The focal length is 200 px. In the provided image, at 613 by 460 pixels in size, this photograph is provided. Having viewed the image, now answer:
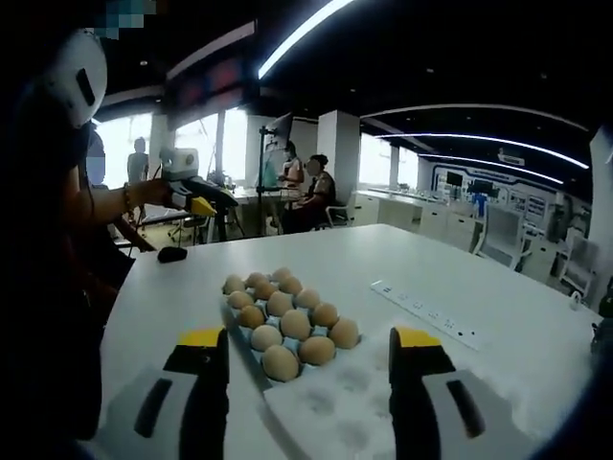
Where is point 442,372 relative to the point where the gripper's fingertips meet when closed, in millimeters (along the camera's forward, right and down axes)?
(-75, 42, -1)

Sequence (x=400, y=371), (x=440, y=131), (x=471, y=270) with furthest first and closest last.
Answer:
(x=440, y=131), (x=471, y=270), (x=400, y=371)

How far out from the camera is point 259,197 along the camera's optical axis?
187.0cm

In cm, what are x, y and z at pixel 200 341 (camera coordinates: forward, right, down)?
(8.2, -5.6, 5.4)

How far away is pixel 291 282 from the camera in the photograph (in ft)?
1.152

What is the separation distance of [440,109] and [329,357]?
4.561m

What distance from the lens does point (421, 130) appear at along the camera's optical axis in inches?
167.08

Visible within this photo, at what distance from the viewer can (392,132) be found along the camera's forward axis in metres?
4.911

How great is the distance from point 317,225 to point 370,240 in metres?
1.425

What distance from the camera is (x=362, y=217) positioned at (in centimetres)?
335.7

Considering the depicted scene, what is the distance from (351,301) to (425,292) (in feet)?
0.635

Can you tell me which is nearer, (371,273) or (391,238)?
(371,273)

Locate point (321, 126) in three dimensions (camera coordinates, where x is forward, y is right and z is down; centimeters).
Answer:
(419.2, 27.9, -256.5)

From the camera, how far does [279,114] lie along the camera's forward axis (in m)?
4.213

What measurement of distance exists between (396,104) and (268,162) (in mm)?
3220

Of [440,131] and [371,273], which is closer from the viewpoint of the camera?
[371,273]

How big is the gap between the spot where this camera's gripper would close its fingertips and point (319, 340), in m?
0.114

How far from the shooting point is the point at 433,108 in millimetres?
2873

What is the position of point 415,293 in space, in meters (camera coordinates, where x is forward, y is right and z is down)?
(0.402, 0.242, 0.132)

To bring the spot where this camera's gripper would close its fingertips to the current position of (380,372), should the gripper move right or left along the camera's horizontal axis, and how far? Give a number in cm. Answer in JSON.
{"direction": "right", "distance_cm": 7.1}

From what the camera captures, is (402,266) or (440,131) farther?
(440,131)

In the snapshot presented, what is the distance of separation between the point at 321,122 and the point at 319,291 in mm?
4687

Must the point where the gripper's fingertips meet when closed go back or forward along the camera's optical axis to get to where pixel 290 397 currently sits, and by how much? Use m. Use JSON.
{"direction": "forward", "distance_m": 0.027}

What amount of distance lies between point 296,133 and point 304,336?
4908mm

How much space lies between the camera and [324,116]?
160.49 inches

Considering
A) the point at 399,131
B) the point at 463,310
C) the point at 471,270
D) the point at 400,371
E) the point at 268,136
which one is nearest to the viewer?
the point at 400,371

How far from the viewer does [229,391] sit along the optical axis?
171mm
